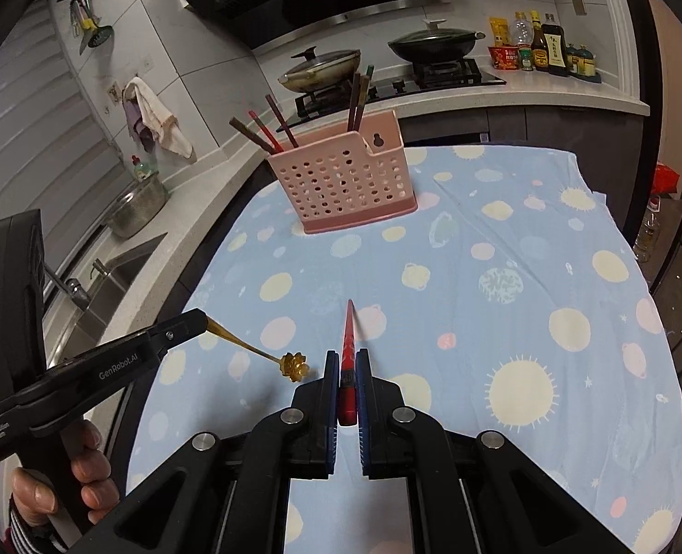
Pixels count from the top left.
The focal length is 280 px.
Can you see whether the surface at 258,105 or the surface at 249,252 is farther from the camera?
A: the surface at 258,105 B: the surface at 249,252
A: the surface at 258,105
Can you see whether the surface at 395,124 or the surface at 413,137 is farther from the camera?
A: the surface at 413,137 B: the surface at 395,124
A: the surface at 413,137
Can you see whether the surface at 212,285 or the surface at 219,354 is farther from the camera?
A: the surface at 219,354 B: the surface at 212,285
B: the surface at 212,285
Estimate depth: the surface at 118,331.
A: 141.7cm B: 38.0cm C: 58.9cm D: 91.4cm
B: 38.0cm
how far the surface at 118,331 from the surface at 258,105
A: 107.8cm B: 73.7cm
A: 107.8cm
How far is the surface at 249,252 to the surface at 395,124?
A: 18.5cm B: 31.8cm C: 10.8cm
B: 31.8cm
